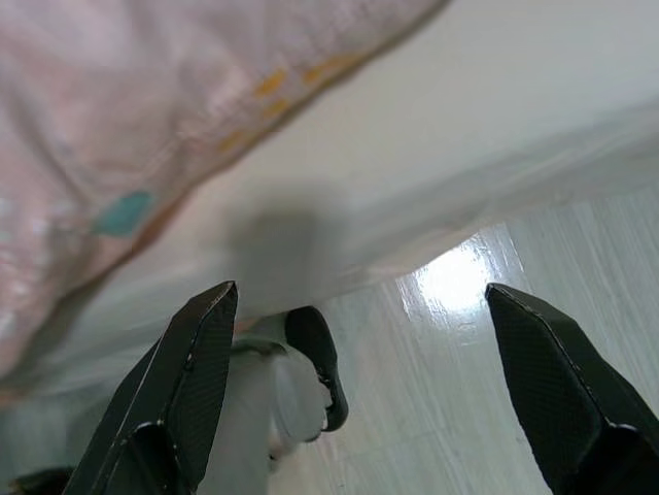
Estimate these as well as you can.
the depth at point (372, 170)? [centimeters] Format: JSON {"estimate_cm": 20.3}
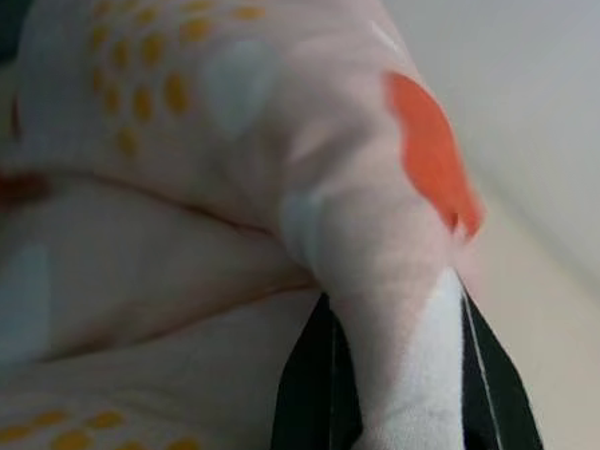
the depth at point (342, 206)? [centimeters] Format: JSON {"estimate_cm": 7.5}
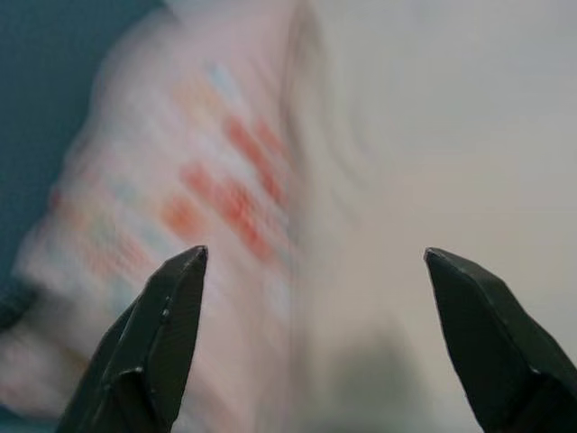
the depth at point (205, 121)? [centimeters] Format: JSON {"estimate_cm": 37.0}
